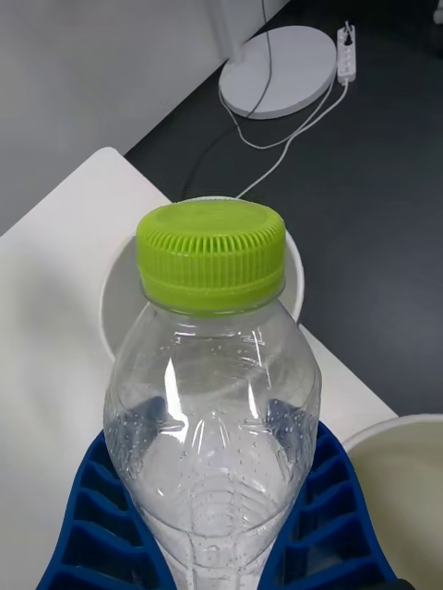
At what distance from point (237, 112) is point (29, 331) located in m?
1.556

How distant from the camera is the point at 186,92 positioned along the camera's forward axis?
6.390ft

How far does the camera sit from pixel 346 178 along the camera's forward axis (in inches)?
57.20

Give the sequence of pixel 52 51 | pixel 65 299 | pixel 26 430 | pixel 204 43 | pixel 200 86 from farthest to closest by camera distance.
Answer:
pixel 200 86
pixel 204 43
pixel 52 51
pixel 65 299
pixel 26 430

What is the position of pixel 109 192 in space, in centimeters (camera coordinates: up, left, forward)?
(22.5, 23.0, 77.0)

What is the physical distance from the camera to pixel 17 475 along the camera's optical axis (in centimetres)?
58.5

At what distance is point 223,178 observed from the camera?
1658 mm

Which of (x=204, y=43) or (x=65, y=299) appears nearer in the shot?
(x=65, y=299)

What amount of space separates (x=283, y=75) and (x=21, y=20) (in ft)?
3.723

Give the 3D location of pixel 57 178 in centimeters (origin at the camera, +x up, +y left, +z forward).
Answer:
(57.9, 77.1, 174.0)

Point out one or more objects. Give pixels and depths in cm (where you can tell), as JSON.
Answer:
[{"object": "bottle", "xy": [215, 433]}, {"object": "gray bin", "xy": [116, 296], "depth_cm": 39.4}, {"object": "lime-green screw cap", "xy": [209, 256]}]

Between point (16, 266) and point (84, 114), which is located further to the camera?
point (84, 114)

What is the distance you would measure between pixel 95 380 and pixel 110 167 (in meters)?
0.468

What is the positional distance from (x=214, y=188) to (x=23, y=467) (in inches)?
53.10

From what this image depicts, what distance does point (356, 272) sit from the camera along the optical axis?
127.9 cm

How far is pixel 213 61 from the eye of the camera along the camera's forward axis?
6.353 ft

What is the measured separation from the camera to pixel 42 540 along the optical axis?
0.532 metres

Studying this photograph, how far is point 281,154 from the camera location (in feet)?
5.283
